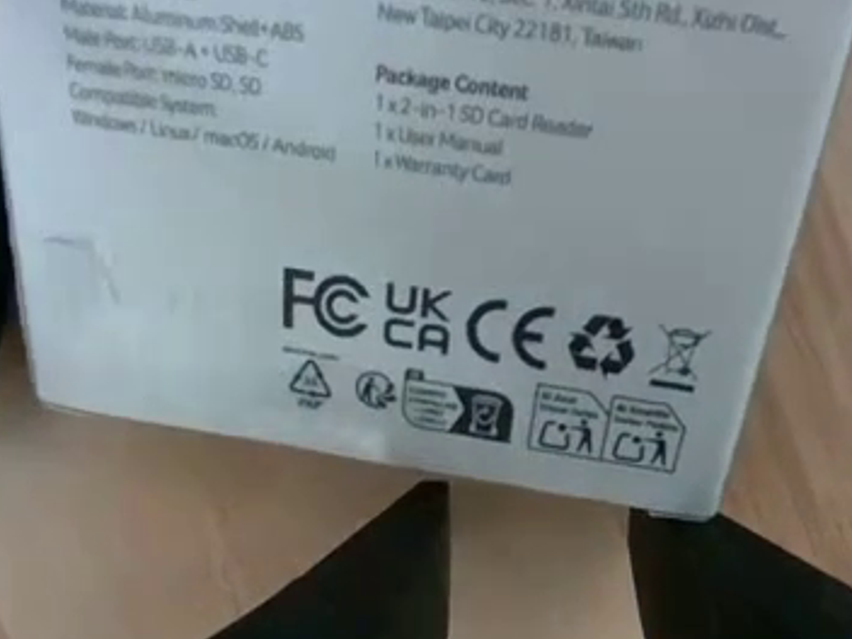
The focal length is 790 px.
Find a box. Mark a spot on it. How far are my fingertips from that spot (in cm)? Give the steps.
Where the fingertips would meet: at (550, 517), depth ~ 11.0 cm
Box: at (410, 168), depth ~ 7.9 cm
Forward = object depth - fingertip depth = 7.9 - 11.0 = -3.1 cm
Right of the fingertips ~ -1.7 cm
Down from the fingertips ~ -4.0 cm
Total distance = sqrt(forward**2 + right**2 + down**2) = sqrt((-3.1)**2 + (-1.7)**2 + (-4.0)**2) = 5.3 cm
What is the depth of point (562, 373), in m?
0.085
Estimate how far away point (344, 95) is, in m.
0.077
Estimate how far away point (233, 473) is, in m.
0.116
